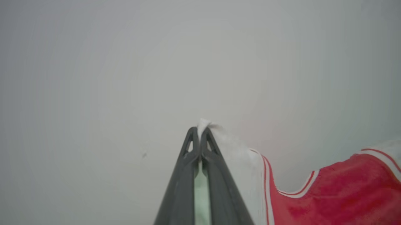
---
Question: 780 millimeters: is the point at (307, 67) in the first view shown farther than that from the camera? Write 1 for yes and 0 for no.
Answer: 0

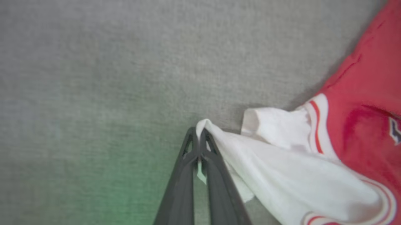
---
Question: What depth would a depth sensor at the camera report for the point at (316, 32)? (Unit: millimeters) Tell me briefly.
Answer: It's roughly 143 millimeters from the lens.

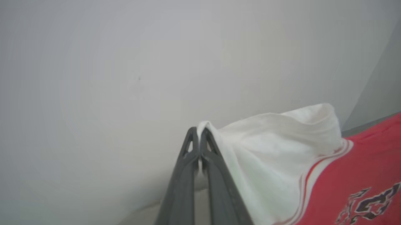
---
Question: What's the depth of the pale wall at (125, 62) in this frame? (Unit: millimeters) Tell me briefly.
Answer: It's roughly 311 millimeters from the lens.

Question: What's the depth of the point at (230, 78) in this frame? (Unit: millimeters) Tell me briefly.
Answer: Around 364 millimeters.

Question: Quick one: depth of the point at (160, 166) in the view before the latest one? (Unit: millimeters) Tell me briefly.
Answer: It's about 119 millimeters away.

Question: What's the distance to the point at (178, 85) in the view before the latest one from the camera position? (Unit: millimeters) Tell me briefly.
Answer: That's 126 millimeters.

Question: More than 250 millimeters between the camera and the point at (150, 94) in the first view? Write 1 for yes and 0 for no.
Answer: 1

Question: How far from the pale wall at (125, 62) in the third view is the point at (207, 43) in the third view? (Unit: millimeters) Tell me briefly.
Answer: That's roughly 171 millimeters.

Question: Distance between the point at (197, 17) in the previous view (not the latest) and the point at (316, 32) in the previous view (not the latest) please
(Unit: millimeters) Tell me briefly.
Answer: That's roughly 116 millimeters.

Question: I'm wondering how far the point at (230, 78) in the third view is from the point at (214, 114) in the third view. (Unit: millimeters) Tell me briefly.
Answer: Roughly 110 millimeters in a straight line.

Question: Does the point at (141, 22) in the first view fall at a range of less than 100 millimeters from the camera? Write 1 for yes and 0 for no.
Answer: 0

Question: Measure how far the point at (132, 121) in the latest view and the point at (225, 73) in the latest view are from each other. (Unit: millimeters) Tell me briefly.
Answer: roughly 256 millimeters

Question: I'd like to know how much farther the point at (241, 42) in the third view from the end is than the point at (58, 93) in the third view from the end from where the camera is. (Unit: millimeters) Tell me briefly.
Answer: By about 70 millimeters.

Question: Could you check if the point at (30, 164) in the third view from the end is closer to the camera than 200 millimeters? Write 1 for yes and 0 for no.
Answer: 0

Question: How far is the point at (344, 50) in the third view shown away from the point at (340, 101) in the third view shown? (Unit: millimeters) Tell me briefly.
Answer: Estimated: 177 millimeters.

